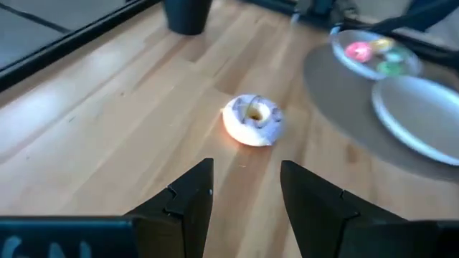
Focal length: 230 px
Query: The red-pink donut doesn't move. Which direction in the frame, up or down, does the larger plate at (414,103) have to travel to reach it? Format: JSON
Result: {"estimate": "up"}
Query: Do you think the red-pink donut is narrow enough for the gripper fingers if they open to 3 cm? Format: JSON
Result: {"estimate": false}
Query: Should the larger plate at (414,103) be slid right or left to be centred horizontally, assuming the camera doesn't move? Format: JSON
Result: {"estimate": "left"}
